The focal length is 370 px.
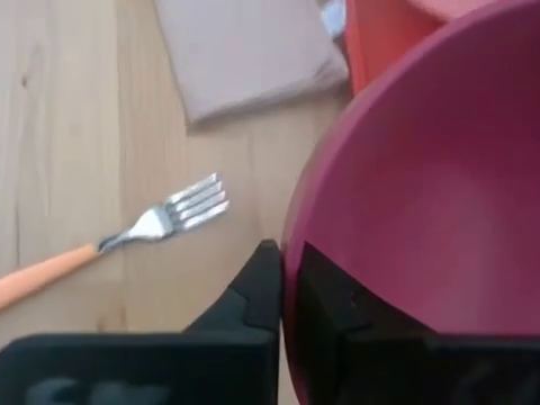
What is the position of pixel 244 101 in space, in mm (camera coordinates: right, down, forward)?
(-18, -70, 255)

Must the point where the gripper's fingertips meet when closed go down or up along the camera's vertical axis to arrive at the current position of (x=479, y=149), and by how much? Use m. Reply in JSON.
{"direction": "up", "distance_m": 0.037}

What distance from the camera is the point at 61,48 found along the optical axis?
25.1 cm

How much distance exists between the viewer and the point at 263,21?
0.274 metres

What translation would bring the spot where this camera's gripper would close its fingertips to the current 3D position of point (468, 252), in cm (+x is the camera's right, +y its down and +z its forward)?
(7.4, 0.1, 3.7)

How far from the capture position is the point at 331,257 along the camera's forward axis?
123 mm

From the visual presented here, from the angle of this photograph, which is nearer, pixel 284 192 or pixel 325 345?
pixel 325 345

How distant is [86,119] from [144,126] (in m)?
0.041

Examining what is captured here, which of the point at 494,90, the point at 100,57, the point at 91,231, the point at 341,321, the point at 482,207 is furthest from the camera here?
the point at 100,57

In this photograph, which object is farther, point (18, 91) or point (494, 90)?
point (18, 91)

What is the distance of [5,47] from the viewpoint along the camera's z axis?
245 mm

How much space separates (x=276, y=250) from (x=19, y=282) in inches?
7.96

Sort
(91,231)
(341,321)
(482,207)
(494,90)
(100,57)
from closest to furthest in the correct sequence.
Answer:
(341,321)
(494,90)
(482,207)
(91,231)
(100,57)

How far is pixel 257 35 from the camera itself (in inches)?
10.65

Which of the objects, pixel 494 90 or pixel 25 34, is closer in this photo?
pixel 494 90

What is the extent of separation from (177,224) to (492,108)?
0.186 meters

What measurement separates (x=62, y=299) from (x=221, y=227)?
112 millimetres

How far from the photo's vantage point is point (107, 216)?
239mm

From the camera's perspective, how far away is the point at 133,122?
0.826 feet

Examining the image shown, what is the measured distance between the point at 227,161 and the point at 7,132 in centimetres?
15.3

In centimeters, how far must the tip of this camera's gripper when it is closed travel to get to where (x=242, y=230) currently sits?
14.5

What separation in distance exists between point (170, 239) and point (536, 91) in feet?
0.667

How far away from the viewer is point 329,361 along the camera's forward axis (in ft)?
0.205

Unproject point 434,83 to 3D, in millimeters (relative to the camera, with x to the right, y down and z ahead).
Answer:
(51, -37, 118)

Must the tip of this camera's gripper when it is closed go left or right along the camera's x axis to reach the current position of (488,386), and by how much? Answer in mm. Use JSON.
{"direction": "right", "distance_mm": 20}

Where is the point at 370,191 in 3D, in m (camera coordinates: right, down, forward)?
(0.034, -0.004, 0.128)

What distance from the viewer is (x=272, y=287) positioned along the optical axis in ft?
0.245
